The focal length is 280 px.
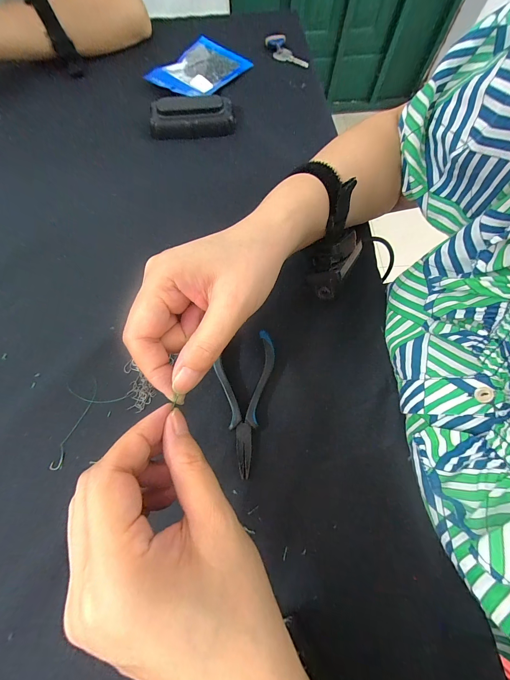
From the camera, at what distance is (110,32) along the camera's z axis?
1.369ft

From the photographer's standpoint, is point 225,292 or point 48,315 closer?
point 225,292

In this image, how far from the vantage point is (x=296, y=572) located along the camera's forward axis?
214 mm

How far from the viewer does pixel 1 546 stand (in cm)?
21.4

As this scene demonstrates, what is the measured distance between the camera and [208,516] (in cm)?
13.0

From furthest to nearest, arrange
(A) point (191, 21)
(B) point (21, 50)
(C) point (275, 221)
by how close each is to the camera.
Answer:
1. (A) point (191, 21)
2. (B) point (21, 50)
3. (C) point (275, 221)

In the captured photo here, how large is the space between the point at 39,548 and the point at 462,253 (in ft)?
1.25

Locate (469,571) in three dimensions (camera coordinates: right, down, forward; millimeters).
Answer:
(125, 135, 172)

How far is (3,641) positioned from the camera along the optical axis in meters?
0.20

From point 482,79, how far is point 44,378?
42.1cm

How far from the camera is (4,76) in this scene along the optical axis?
1.208 feet

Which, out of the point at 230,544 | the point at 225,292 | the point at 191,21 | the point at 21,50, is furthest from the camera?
the point at 191,21

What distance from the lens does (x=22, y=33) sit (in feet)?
1.15

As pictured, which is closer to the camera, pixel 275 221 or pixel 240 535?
pixel 240 535

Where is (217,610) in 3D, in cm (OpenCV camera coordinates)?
(-1.5, 10.3, 11.0)

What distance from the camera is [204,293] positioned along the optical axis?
0.532ft

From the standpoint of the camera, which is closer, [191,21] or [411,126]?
[411,126]

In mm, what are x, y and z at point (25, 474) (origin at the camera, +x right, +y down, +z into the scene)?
(-190, 110, 230)

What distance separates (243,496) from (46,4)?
64.1 centimetres

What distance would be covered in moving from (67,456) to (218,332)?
0.625 feet

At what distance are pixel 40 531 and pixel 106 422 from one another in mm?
88

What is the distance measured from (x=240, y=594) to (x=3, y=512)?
0.725 ft

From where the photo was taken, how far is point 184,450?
0.14 m
